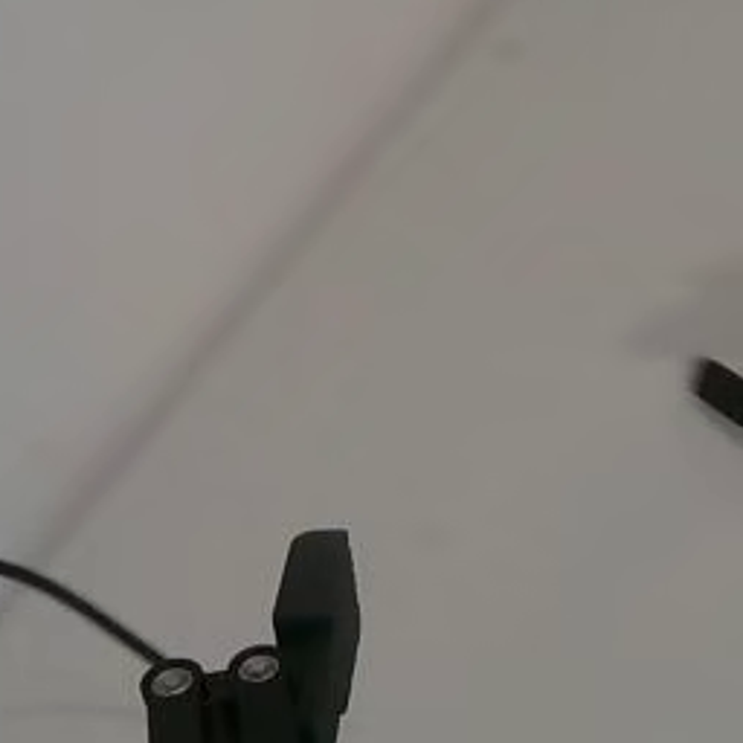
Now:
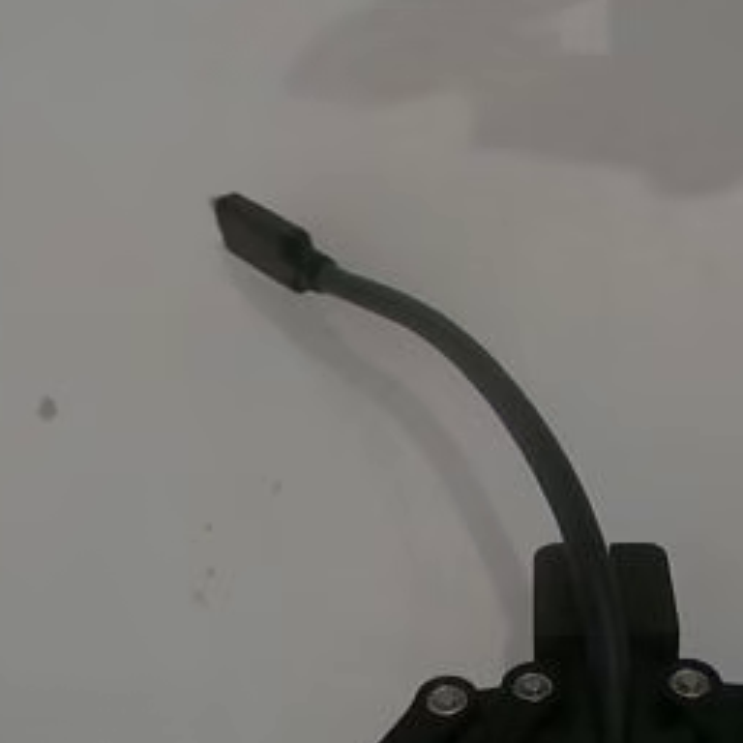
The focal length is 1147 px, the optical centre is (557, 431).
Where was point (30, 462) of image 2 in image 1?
[448, 569]
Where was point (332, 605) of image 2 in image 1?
[659, 659]
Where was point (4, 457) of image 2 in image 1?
[429, 565]
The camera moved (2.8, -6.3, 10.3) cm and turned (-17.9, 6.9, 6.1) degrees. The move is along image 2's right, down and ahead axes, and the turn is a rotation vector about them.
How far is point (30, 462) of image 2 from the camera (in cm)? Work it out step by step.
Same point in image 1: (448, 569)
Lens distortion: small
Without the rotation = (448, 569) rotated by (17.9, -6.9, -6.1) degrees = (300, 226)
Shift in x = 300 - 30 = 270 px
Pixels from centre = 300 - 557 = -257 px
Depth = (focal length · move right - pixels from centre · move ahead) / shift = (1147 · 2.8 - (-257) · 10.3) / 270 = (3211.6 - (-2647.1)) / 270 = 5858.7 / 270 = 21.7 cm
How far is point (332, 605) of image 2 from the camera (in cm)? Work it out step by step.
Same point in image 1: (659, 659)
Lens distortion: small
Without the rotation = (659, 659) rotated by (17.9, -6.9, -6.1) degrees = (524, 293)
Shift in y = 293 - 605 = -312 px
Pixels from centre = 293 - 431 = -138 px
Depth = (focal length · move down - pixels from centre · move ahead) / shift = (1147 · (-6.3) - (-138) · 10.3) / (-312) = (-7226.1 - (-1421.4)) / (-312) = -5804.7 / (-312) = 18.6 cm
